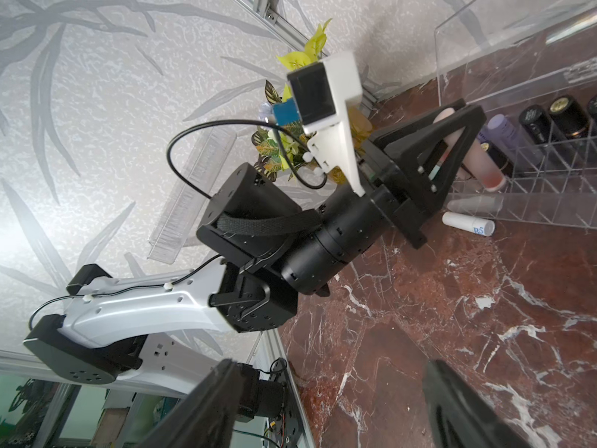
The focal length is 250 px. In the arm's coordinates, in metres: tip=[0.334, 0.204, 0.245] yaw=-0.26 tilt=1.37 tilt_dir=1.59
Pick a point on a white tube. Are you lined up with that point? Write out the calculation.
White tube: at (468, 223)
Going straight down, the gripper lands at: (583, 432)
Error right in the picture ≈ -0.001 m
Error up in the picture ≈ 0.201 m
Picture right, in the arm's axes = (cos(yaw), sin(yaw)) = (cos(-0.26), sin(-0.26)) = (0.966, -0.257)
Picture up, in the arm's axes = (-sin(yaw), cos(yaw)) = (0.257, 0.966)
Move = error right × picture right + error up × picture up = -0.001 × (0.966, -0.257) + 0.201 × (0.257, 0.966) = (0.051, 0.194) m
New position = tip + move = (0.334, 0.204) + (0.051, 0.194) = (0.385, 0.398) m
Length of the move = √(0.051² + 0.194²) = 0.201 m
Lined up (within 0.02 m)? 0.201 ≥ 0.02, so no
